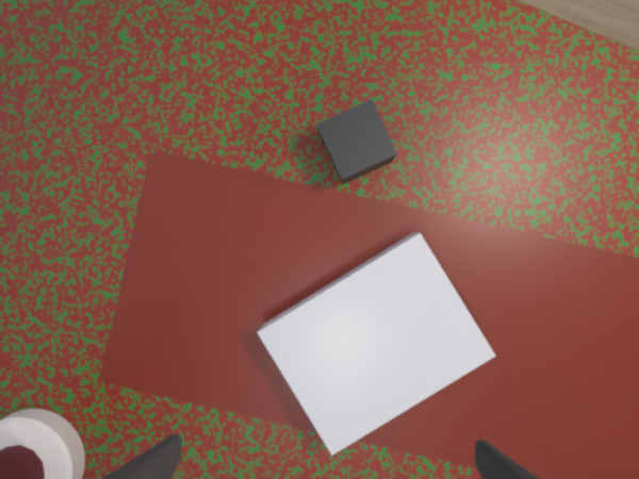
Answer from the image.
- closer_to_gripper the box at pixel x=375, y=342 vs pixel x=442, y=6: The box at pixel x=375, y=342.
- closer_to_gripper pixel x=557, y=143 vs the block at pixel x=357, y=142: The block at pixel x=357, y=142.
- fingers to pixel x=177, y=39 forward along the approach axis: 26.1 cm.
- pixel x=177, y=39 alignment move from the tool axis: Left 13.6 cm and up 22.9 cm.
